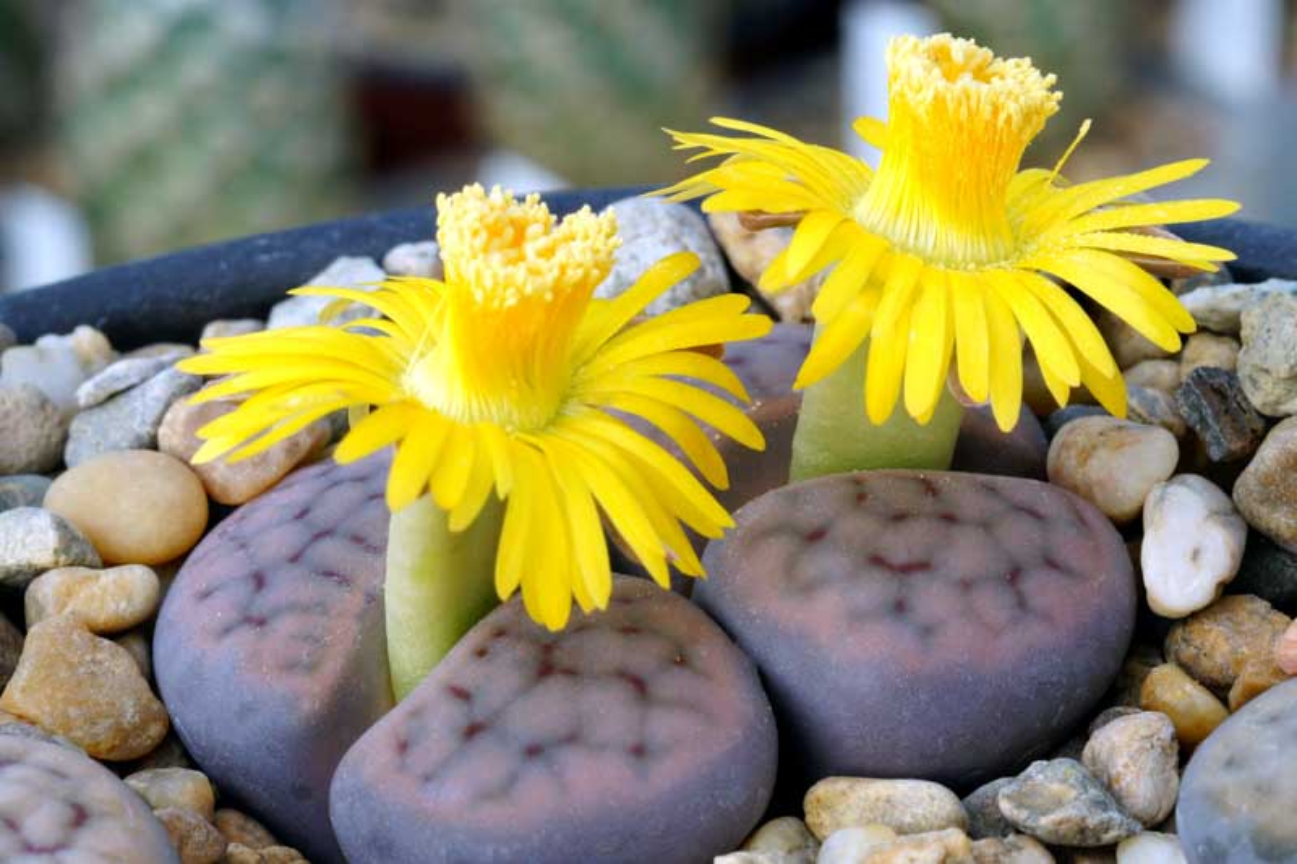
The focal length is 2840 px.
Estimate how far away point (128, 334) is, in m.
0.197
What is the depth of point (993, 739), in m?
0.153
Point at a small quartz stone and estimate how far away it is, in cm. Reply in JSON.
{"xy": [243, 469], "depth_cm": 17.6}
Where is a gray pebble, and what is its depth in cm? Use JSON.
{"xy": [1064, 806], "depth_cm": 14.8}
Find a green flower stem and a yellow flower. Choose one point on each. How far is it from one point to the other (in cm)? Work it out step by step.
Green flower stem: at (435, 585), depth: about 15.3 cm
Yellow flower: at (514, 396), depth: about 14.8 cm
Gap in the image plane: about 1.1 cm
Depth gap = 15.3 - 14.8 = 0.5 cm
Total distance = sqrt(gap in the image plane^2 + depth gap^2) = sqrt(1.1^2 + 0.5^2) = 1.2 cm
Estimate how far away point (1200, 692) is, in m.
0.157
